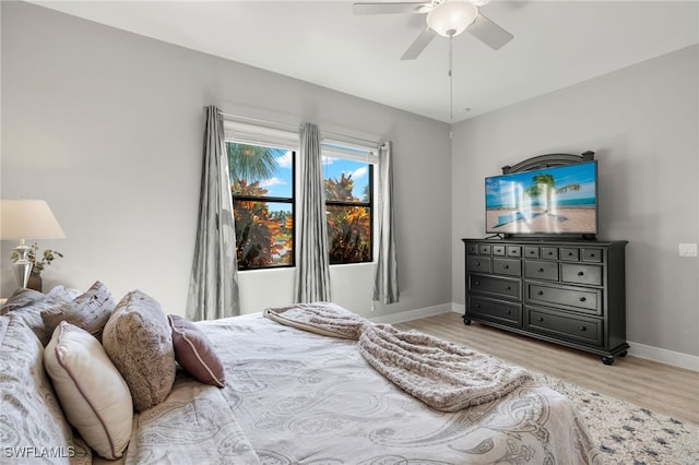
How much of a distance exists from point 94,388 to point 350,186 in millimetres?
3534

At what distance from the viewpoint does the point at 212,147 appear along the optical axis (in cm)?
307

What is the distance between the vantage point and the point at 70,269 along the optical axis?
2561mm

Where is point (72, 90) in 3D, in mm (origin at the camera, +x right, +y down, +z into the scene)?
(-2106, -1084, 2566)

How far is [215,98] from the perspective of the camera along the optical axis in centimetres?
318

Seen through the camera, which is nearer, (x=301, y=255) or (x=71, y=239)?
(x=71, y=239)

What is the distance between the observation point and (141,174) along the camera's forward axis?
2.83 metres

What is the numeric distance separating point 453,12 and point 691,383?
336cm

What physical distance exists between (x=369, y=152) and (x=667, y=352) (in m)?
3.59

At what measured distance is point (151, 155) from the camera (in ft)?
9.41

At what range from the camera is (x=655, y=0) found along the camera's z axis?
7.82 feet

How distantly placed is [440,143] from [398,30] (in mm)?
2503

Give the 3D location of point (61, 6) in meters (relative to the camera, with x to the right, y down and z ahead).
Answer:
(-2.10, -1.65, 2.46)

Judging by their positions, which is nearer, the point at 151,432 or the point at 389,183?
the point at 151,432

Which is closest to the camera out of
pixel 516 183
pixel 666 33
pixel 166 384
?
pixel 166 384

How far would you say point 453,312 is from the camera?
4992 millimetres

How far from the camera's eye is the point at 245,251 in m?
3.48

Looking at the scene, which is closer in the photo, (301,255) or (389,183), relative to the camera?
(301,255)

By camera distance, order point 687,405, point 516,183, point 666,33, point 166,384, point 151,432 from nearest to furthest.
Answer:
point 151,432
point 166,384
point 687,405
point 666,33
point 516,183

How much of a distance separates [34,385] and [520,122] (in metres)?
4.83

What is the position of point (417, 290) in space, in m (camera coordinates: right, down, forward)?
(0.96, 0.82, 4.74)

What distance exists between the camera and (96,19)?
262 centimetres

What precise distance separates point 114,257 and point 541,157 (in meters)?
4.41
